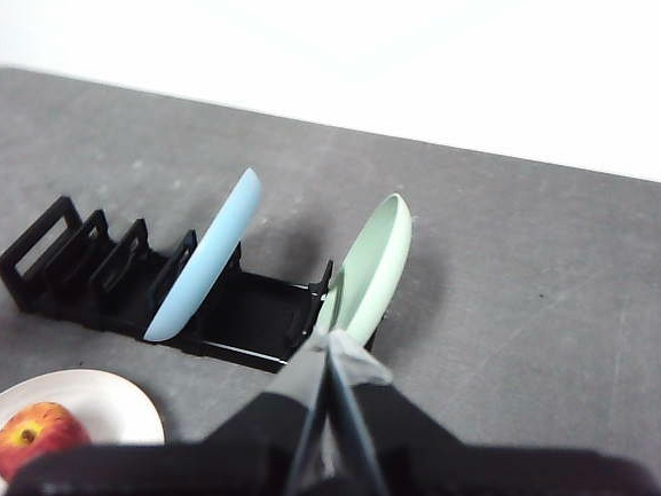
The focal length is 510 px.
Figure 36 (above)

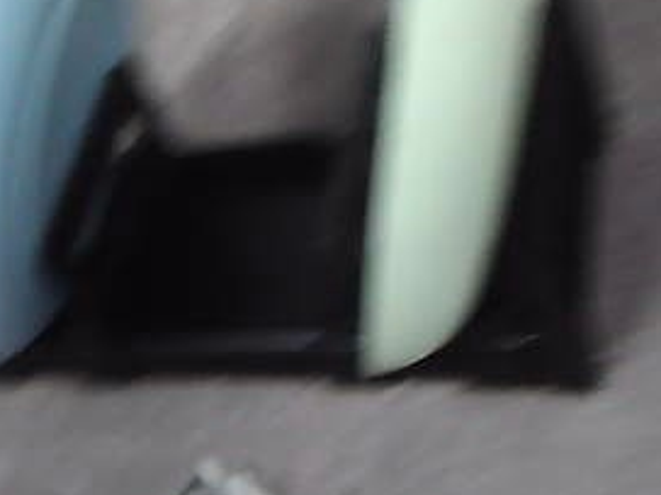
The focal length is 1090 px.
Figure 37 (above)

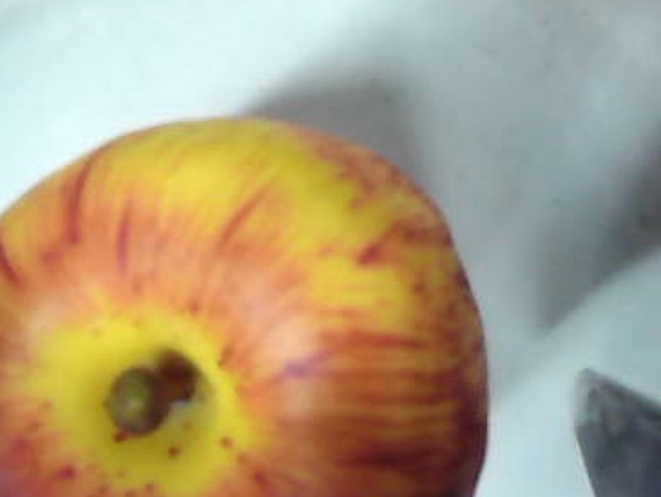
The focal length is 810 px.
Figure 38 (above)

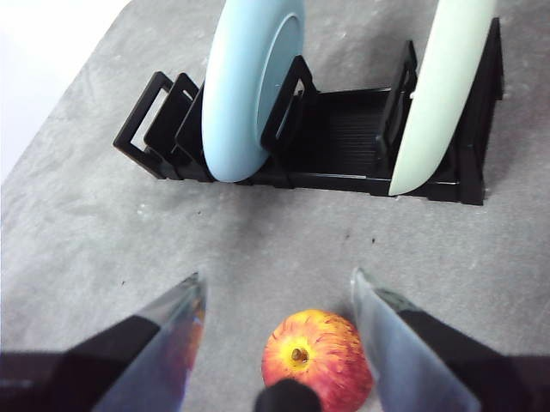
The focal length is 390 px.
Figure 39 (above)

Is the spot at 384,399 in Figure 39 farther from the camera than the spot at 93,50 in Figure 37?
nope

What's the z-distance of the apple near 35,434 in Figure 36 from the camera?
about 16.6 inches

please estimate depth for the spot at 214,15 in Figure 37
about 22.3 inches

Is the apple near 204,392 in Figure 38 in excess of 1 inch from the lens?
yep

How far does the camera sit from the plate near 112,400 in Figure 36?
about 19.8 inches

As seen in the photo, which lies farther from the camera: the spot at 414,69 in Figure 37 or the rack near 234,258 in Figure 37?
the rack near 234,258 in Figure 37

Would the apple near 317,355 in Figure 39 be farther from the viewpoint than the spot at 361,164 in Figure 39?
nope

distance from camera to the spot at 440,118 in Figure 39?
about 8.3 inches

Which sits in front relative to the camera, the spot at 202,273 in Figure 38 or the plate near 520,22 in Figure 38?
the spot at 202,273 in Figure 38

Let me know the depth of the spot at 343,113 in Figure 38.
about 5.7 inches

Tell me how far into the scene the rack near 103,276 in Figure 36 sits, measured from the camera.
about 21.4 inches

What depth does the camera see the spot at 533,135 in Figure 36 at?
about 31.6 inches

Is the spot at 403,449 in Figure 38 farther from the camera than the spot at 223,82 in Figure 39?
nope

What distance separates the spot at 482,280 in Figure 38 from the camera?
about 5.8 inches

